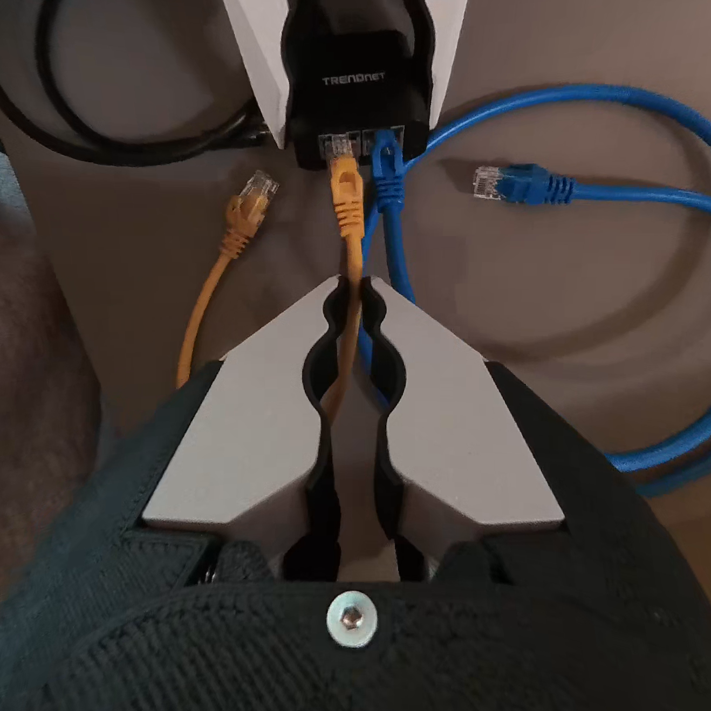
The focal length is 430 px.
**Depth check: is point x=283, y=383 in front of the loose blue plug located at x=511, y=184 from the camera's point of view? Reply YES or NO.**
YES

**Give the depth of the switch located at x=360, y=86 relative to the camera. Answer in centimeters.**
Roughly 16.0 cm.

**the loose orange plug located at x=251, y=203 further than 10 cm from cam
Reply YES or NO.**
YES

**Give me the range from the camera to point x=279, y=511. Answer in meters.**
About 0.070 m from the camera.

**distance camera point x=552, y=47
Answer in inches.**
I'd say 7.1 in.

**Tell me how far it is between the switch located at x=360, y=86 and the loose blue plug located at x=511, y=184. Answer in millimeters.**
Somewhere around 72 mm.

